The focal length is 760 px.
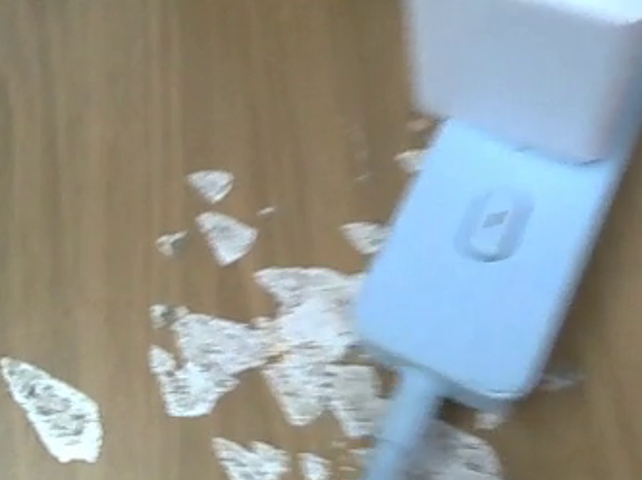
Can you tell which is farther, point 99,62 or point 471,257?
point 99,62

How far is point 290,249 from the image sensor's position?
0.207 meters

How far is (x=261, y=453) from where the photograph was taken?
0.613 feet

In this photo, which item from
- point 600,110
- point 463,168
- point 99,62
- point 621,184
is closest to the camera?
point 600,110

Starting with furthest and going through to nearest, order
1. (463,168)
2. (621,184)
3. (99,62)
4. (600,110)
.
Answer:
(99,62) → (621,184) → (463,168) → (600,110)

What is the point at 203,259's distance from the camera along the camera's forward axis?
0.682ft

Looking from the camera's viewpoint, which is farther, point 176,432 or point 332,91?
point 332,91

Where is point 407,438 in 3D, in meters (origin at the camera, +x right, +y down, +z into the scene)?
(0.021, 0.047, 0.176)

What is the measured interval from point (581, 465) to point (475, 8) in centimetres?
11.1

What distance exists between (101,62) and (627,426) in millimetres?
183

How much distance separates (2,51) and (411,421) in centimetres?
17.0

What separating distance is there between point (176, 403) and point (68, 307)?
4.1 centimetres

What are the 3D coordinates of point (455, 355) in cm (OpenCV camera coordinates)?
(3.0, 2.6, 16.5)

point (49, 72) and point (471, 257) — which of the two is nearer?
point (471, 257)

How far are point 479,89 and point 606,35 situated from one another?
0.037m

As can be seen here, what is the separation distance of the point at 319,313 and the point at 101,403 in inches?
2.38

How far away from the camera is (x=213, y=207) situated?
0.214 m

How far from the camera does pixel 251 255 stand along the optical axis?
0.681 ft

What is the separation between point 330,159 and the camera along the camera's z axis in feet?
0.712

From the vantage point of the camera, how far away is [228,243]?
0.209 metres

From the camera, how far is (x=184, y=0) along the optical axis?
0.242m

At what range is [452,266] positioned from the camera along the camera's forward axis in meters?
0.172

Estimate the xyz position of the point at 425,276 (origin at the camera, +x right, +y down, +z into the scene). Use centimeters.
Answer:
(2.4, 0.8, 17.2)
